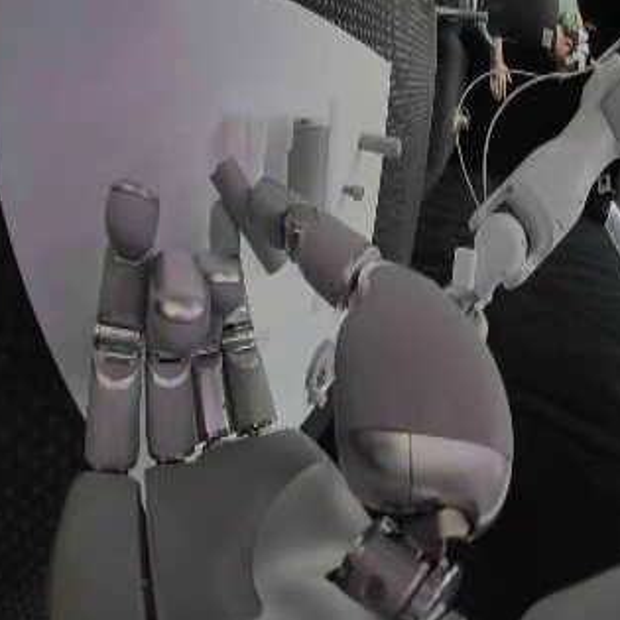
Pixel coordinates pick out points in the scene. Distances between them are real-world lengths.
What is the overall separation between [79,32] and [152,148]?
0.177 ft

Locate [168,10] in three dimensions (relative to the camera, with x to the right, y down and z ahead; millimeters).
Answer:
(-62, -108, 77)

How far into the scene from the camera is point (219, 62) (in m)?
0.109

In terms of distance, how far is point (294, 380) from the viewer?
0.989 feet

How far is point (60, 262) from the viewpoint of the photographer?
0.077m

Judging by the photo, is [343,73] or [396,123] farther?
[396,123]

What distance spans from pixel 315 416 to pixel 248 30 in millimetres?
421

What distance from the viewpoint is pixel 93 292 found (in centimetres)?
9.4

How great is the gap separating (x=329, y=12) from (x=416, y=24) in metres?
0.312

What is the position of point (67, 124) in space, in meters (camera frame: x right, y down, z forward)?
(-0.092, -0.055, 0.063)

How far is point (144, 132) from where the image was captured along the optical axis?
0.092m

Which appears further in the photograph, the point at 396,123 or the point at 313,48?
the point at 396,123

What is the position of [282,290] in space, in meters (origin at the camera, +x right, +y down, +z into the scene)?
(-0.023, -0.013, 0.224)

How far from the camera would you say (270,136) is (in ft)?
0.511

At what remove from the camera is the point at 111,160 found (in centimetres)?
8.4

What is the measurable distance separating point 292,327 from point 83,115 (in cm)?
21.7

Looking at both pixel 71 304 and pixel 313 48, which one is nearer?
pixel 71 304

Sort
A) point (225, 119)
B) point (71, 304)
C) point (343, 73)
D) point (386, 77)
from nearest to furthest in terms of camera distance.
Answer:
point (71, 304) → point (225, 119) → point (343, 73) → point (386, 77)

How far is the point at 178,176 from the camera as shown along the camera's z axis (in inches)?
4.48

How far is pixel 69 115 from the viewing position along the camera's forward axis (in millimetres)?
62

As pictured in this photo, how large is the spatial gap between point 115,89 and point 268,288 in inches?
6.00

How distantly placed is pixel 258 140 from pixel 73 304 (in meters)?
0.122

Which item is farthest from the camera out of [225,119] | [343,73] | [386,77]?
[386,77]
